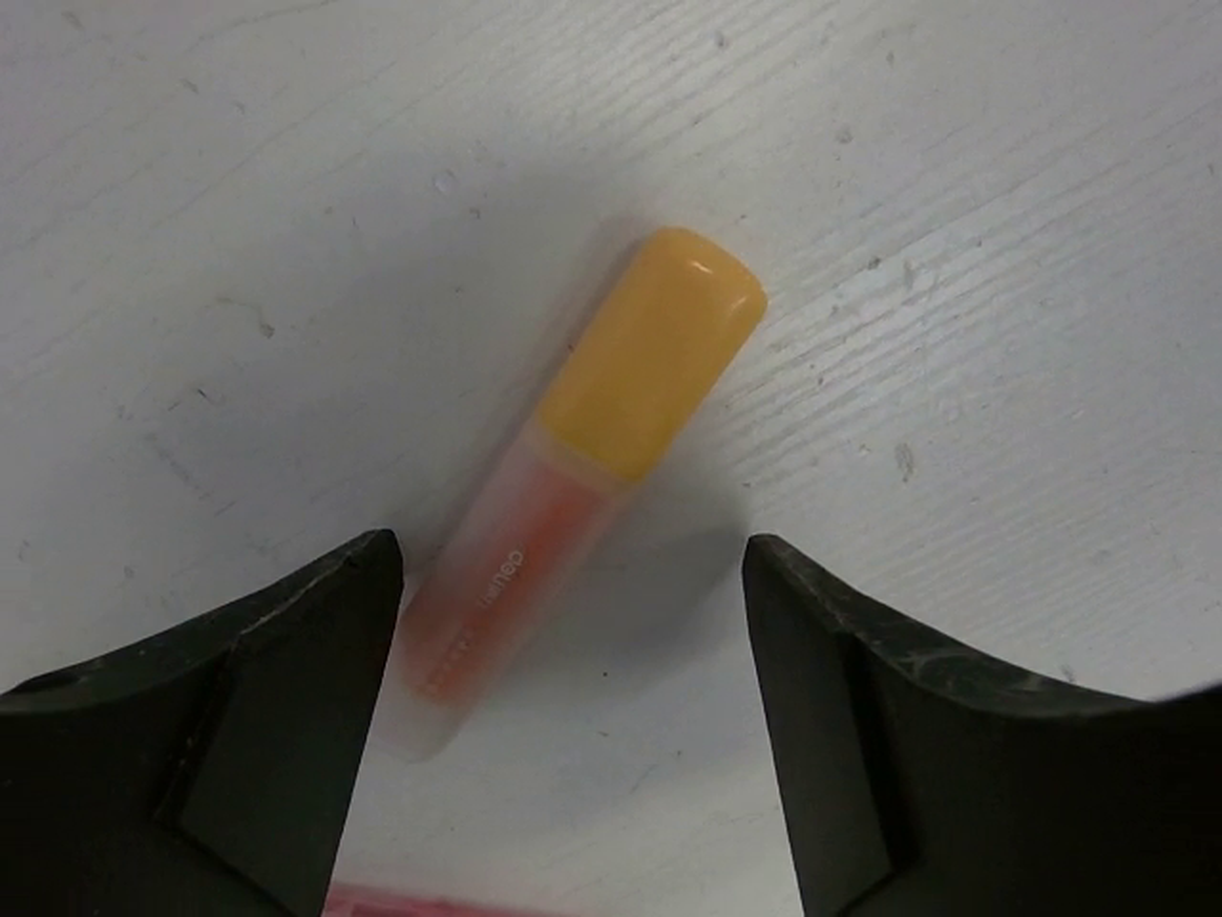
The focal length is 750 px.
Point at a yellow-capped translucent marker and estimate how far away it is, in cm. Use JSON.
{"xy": [684, 304], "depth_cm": 12.4}
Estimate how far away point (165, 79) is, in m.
0.12
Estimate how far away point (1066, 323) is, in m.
0.15
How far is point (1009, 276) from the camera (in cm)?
14.3
